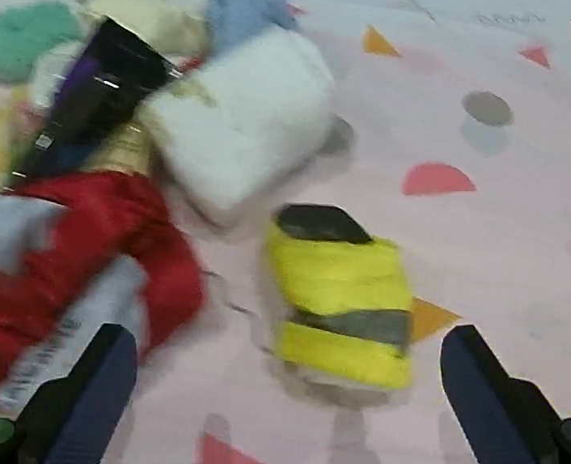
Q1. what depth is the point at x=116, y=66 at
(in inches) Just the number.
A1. 8.1

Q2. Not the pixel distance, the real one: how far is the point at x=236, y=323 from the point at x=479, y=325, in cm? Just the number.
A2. 10.1

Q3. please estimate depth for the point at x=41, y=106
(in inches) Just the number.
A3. 8.7

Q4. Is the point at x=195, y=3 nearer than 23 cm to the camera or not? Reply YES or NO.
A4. NO.

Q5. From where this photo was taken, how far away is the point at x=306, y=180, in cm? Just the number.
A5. 24.3

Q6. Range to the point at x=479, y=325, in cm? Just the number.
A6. 19.7

